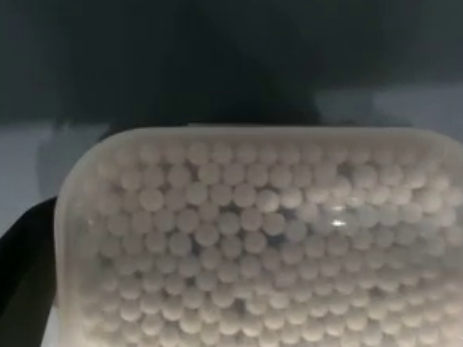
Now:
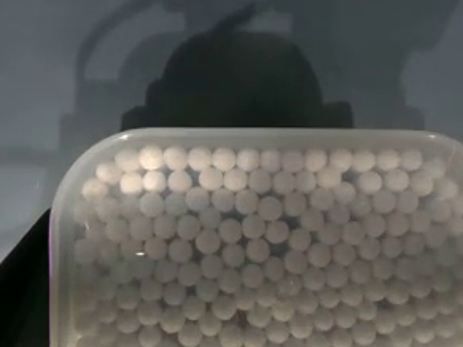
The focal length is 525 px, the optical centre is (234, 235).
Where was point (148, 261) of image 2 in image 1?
moved
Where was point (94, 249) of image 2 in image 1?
moved
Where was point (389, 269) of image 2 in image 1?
moved
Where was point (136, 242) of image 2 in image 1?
moved
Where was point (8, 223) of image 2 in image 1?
out of view
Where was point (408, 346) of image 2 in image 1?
moved
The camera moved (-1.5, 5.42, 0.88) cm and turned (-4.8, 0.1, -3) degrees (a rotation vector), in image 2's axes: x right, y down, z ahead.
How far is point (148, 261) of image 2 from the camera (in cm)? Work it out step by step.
Match in image 1: it moved, so can't triangulate
Depth ≈ 11.6 cm
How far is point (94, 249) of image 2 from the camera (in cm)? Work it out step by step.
Match in image 1: it moved, so can't triangulate
Depth ≈ 11.4 cm
